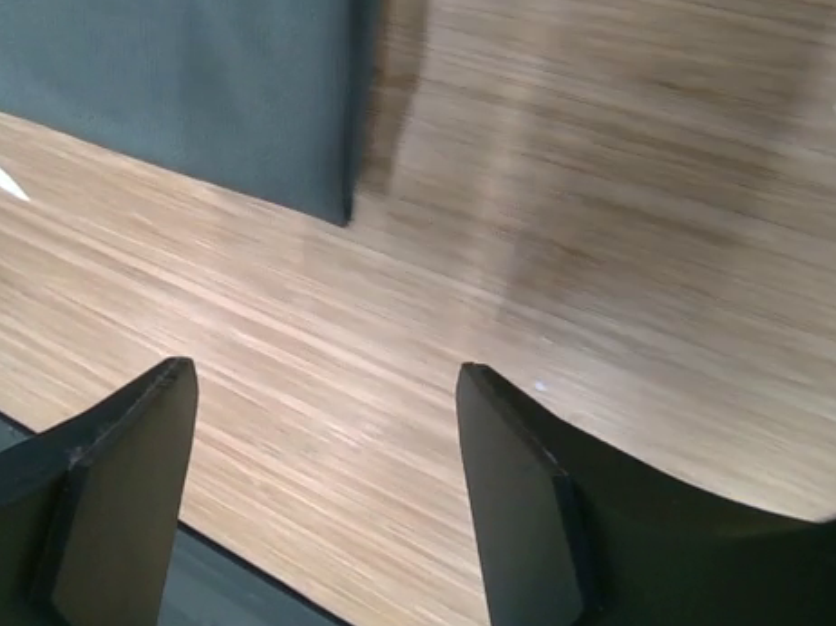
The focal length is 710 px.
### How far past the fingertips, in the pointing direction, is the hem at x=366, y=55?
45mm along the approach axis.

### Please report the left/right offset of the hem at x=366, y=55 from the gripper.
Looks like 9mm right.

